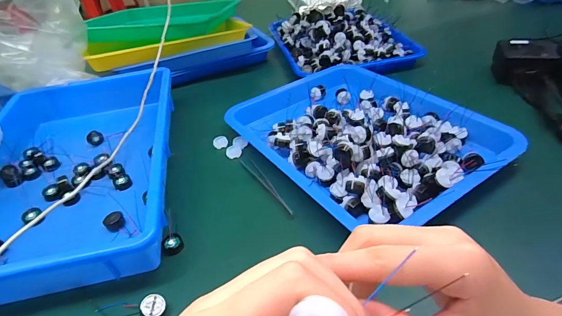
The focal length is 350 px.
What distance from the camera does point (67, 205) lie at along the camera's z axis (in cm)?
43.0

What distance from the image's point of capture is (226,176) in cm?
45.5

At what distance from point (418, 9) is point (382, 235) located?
1168 millimetres

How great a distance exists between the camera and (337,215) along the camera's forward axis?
34.7 cm

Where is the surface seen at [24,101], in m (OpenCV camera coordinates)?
(-0.407, -0.090, 0.554)

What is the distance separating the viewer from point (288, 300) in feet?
0.387

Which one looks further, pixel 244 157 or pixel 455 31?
pixel 455 31

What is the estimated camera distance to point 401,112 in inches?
19.66

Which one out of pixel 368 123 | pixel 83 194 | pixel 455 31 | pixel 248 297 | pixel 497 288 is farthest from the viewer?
pixel 455 31

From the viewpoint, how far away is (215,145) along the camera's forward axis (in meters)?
0.512

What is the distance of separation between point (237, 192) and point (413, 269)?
29.3cm

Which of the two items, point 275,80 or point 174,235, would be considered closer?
point 174,235

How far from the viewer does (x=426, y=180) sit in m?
0.382

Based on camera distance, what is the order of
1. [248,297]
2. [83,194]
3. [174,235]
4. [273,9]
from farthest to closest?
[273,9] > [83,194] > [174,235] > [248,297]

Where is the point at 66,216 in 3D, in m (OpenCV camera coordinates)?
(-0.259, 0.071, 0.421)

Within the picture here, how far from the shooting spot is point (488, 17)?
0.914 metres

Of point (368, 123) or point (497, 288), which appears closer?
point (497, 288)

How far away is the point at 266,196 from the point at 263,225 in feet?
0.137

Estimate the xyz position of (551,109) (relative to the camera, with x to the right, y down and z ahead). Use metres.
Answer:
(0.378, -0.067, 0.489)

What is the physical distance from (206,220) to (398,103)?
0.325 meters

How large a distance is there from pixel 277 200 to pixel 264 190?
0.024 m

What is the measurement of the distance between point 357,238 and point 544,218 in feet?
1.286

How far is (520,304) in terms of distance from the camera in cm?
16.7
